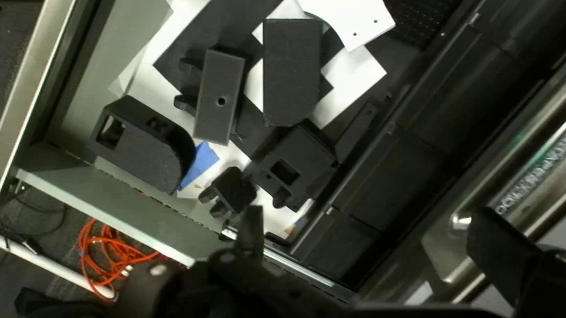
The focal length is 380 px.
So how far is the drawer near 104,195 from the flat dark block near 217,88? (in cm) 15
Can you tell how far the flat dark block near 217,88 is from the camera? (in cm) 31
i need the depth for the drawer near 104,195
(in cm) 36
